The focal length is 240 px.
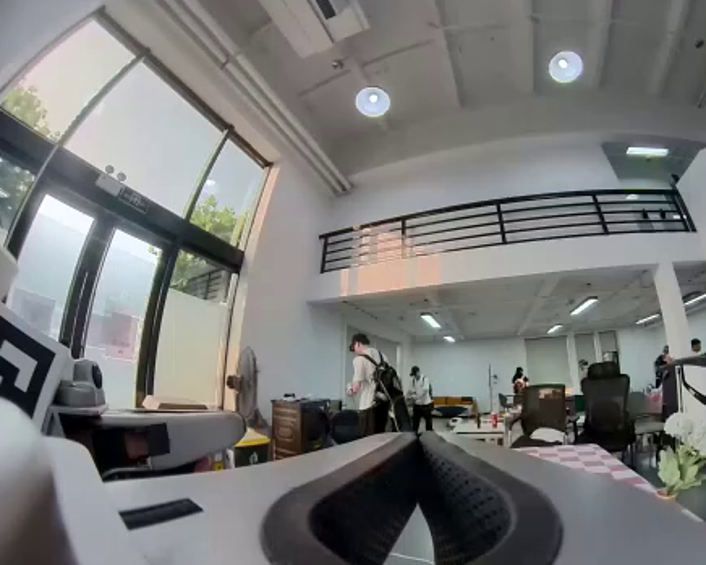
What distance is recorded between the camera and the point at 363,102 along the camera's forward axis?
3.54m

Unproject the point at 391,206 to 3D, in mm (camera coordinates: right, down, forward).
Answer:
(645, -1379, 4366)

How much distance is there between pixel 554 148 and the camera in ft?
10.27

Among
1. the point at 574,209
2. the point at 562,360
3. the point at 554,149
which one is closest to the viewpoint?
the point at 574,209

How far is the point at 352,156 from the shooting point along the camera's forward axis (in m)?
5.08

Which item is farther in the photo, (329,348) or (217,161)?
(329,348)

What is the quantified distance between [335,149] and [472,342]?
6051mm

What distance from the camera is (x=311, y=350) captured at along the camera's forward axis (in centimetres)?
415.8

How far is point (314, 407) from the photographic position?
9.460 ft

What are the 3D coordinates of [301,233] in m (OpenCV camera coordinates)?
(-0.900, -0.849, 4.436)

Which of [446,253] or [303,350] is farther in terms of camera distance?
[303,350]

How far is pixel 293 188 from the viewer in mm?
4395

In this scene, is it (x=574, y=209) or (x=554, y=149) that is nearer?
(x=574, y=209)

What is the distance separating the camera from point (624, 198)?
7.359ft

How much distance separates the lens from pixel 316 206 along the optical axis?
4.88 m

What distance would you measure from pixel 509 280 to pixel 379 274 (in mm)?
1873

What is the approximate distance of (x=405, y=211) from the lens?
4.15 m

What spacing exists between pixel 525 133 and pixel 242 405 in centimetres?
590.5

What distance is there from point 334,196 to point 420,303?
2891 mm

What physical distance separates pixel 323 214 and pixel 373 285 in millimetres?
2122

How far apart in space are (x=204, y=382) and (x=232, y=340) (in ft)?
2.15

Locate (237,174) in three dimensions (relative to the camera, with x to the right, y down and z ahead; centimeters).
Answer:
(-194.4, -177.7, 397.7)

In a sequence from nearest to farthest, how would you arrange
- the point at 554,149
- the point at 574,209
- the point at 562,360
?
the point at 574,209 < the point at 554,149 < the point at 562,360
